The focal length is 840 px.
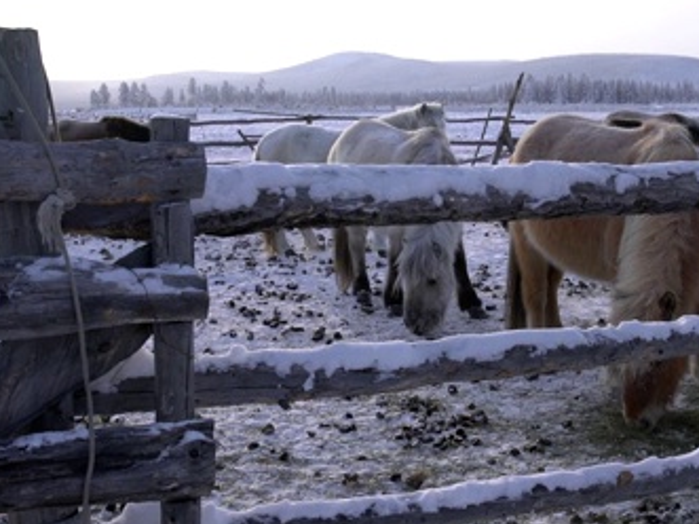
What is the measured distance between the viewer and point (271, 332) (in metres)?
7.73

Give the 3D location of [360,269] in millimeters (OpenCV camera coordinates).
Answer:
(130, 82, 9318)

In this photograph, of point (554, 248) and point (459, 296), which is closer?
point (554, 248)

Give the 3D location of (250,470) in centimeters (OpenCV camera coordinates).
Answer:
(-56, 119, 492)

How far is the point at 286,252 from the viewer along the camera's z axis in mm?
12546

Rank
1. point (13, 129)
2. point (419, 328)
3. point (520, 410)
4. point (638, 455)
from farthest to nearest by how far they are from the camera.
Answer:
point (419, 328) → point (520, 410) → point (638, 455) → point (13, 129)

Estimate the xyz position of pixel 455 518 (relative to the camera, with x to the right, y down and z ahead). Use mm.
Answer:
(393, 948, 3078)

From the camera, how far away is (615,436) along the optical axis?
5.17m

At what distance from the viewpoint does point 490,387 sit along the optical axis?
6.33 meters

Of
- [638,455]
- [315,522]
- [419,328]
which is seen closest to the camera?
[315,522]

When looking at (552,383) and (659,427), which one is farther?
(552,383)

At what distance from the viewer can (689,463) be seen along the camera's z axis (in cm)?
333

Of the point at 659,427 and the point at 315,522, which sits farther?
the point at 659,427

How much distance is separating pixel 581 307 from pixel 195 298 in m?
6.73

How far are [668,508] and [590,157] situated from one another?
3010 mm

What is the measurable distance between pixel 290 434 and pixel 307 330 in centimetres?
245

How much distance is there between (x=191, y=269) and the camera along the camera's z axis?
2.36 m

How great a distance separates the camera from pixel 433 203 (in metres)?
2.71

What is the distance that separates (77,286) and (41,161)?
1.06 ft

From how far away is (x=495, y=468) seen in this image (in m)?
4.82

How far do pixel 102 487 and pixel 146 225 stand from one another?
708 mm

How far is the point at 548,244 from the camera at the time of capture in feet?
21.6

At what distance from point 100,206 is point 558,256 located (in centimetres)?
478
